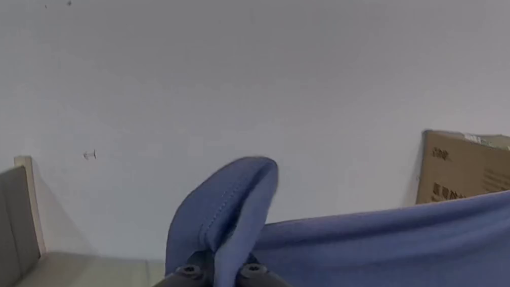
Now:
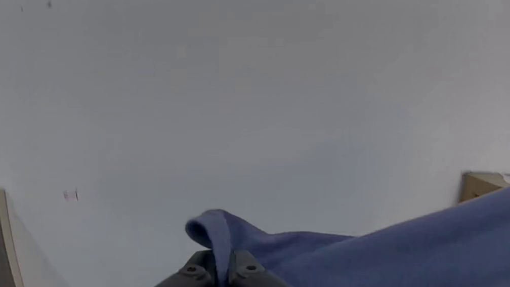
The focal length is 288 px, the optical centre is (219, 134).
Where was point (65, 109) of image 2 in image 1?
[85, 85]
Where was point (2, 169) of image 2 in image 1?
[30, 139]
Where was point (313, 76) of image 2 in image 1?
[282, 51]
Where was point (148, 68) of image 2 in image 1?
[153, 50]
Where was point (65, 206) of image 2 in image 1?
[85, 166]
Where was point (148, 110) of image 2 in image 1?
[153, 82]
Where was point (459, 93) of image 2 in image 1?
[413, 63]
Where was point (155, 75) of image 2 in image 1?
[158, 55]
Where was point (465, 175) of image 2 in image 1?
[426, 132]
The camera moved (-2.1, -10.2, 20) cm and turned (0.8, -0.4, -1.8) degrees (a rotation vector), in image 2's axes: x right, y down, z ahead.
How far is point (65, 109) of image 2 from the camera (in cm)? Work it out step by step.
Same point in image 1: (85, 85)
Lens distortion: too large to triangulate
Depth by eye ~ 72.7 cm
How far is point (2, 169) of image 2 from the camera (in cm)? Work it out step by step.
Same point in image 1: (30, 139)
Lens distortion: too large to triangulate
Depth by eye ~ 74.6 cm
